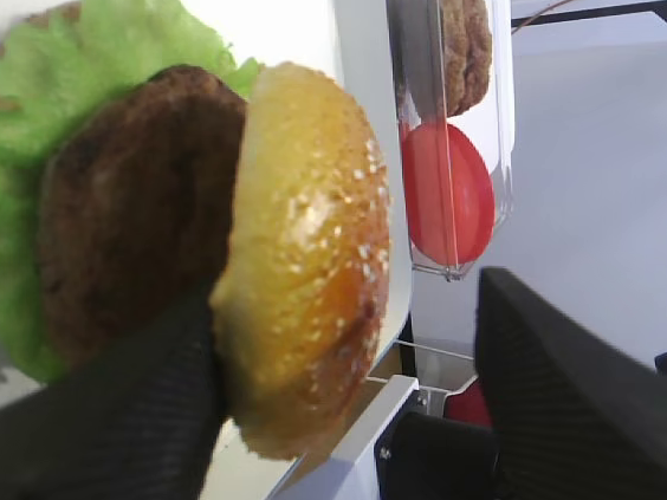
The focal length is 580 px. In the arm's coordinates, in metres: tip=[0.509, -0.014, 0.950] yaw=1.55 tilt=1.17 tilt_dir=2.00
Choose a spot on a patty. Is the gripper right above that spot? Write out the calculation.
Patty: pixel (140, 208)
Going straight down, the gripper lands at: (357, 332)
Gap right in the picture: about -0.010 m
Gap up in the picture: about 0.027 m
Picture right, in the arm's axes = (cos(yaw), sin(yaw)) = (cos(1.55), sin(1.55)) = (0.021, 1.000)
Picture up, in the arm's axes = (-sin(yaw), cos(yaw)) = (-1.000, 0.021)
Move = gap right * picture right + gap up * picture up = -0.010 * (0.021, 1.000) + 0.027 * (-1.000, 0.021) = (-0.027, -0.009) m
New position = tip + move = (0.509, -0.014) + (-0.027, -0.009) = (0.482, -0.023) m
Length of the move = sqrt((-0.027)^2 + (-0.009)^2) = 0.028 m
Lined up (within 0.02 m)? 0.028 >= 0.02, so no
